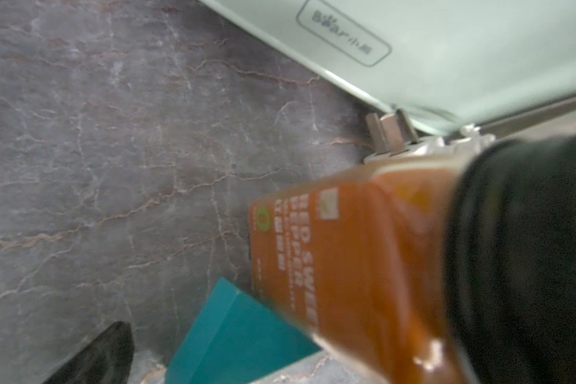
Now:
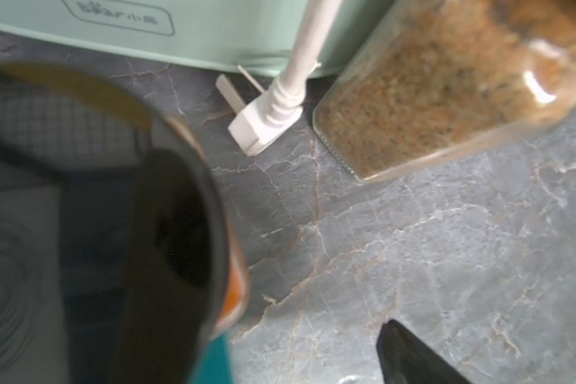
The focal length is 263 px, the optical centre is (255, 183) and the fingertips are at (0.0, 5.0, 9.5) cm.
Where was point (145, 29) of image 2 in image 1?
[350, 53]
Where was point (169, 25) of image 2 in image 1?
[376, 59]
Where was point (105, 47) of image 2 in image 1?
[288, 50]
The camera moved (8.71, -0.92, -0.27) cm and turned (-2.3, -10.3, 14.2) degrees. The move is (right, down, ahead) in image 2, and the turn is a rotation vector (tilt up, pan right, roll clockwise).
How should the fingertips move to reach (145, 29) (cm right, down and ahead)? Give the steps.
Match in image 1: (350, 53)
Lens distortion: small
Without the rotation = (350, 53) rotated by (2.3, 10.3, -14.2) degrees = (369, 1)
Shift in x = 369 - 145 = 224 px
Pixels from centre = 369 - 255 = 114 px
Depth = (focal length × move right - pixels from centre × move ahead) / shift = (263 × 8.71 - 114 × (-0.27)) / 224 = (2290.73 - (-30.78)) / 224 = 2321.51 / 224 = 10.4 cm
Right of the camera ≈ -4.4 cm
Down from the camera ≈ -5.7 cm
From the fingertips = (right, down, depth) - fingertips = (-4.4, -5.7, 10.4) - (0.0, 5.0, 9.5) = (-4.4, -10.7, 0.9) cm
Is that point where the fingertips would close? no
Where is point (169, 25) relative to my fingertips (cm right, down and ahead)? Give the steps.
Match in image 1: (376, 59)
Lens distortion: small
Without the rotation = (376, 59) rotated by (2.3, 10.3, -14.2) degrees = (401, -3)
Shift in x = 401 - 169 = 232 px
Pixels from centre = 401 - 255 = 146 px
Depth = (focal length × move right - pixels from centre × move ahead) / shift = (263 × 8.71 - 146 × (-0.27)) / 232 = (2290.73 - (-39.42)) / 232 = 2330.15 / 232 = 10.0 cm
Right of the camera ≈ -3.3 cm
Down from the camera ≈ -5.6 cm
From the fingertips = (right, down, depth) - fingertips = (-3.3, -5.6, 10.0) - (0.0, 5.0, 9.5) = (-3.3, -10.6, 0.5) cm
Is that point where the fingertips would close? no
